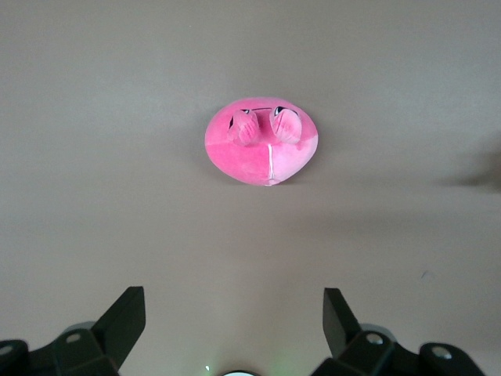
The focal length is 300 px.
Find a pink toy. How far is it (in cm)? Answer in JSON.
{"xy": [261, 140], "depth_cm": 44.9}
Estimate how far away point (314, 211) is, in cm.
61.3
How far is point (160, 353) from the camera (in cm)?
68.6
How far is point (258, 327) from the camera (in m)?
0.66
